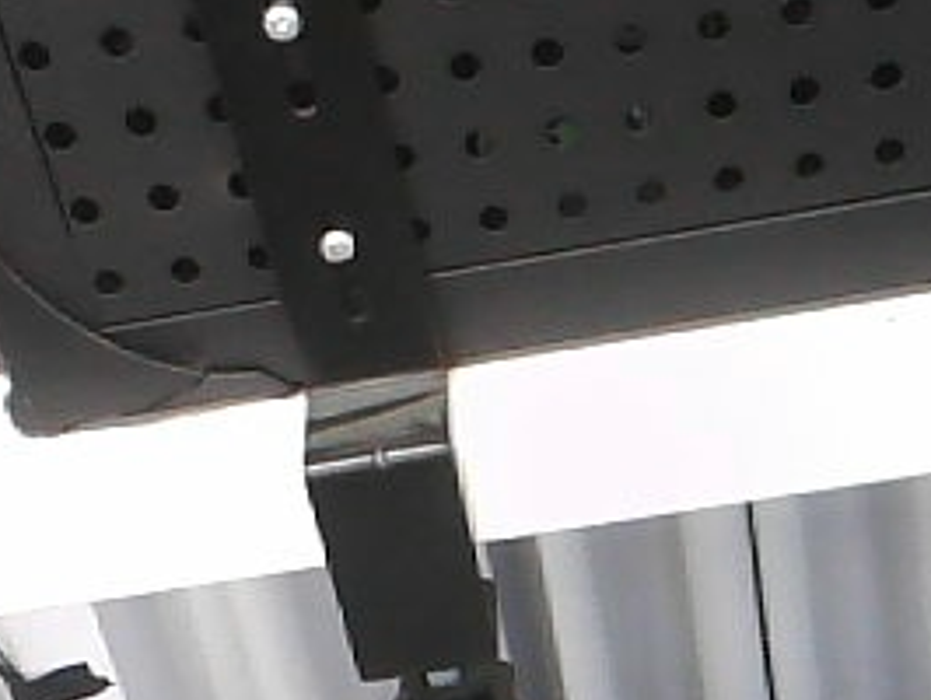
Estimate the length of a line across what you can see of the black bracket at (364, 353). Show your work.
Actual size ≈ 2.8 cm
Edges: (311, 366), (440, 335)
Size in pixels = √((440 − 311)² + (366 − 335)²) = 133 px
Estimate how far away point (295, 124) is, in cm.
33.3
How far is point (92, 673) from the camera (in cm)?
71.8
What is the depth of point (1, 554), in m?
0.36
